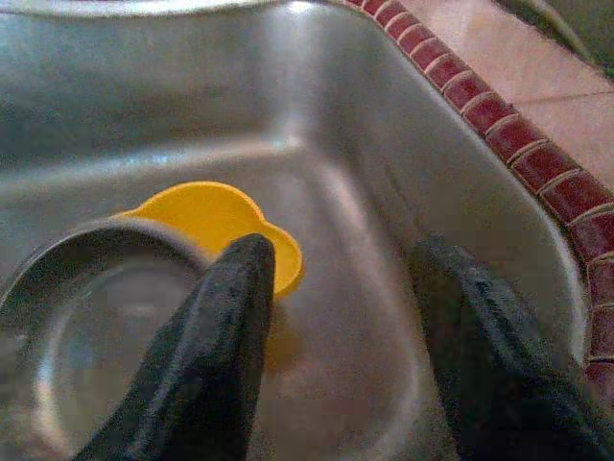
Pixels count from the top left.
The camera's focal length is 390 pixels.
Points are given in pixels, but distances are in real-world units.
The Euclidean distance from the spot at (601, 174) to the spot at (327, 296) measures 17 cm.
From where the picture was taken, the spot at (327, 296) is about 27 cm away.
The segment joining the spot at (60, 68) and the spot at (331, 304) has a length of 24 cm.
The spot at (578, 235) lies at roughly 15 cm from the camera.
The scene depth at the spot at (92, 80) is 27 cm.
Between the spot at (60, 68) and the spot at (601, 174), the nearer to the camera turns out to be the spot at (601, 174).
